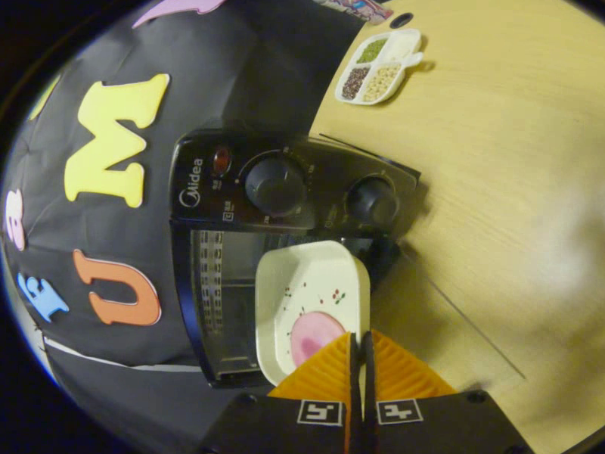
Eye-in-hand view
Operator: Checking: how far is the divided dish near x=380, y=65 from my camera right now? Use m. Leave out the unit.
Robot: 0.25
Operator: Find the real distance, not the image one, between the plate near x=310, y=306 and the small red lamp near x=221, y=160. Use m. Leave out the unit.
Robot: 0.14
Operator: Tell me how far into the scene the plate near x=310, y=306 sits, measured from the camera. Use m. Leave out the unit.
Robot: 0.18
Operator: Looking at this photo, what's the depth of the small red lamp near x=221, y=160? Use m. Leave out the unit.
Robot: 0.13
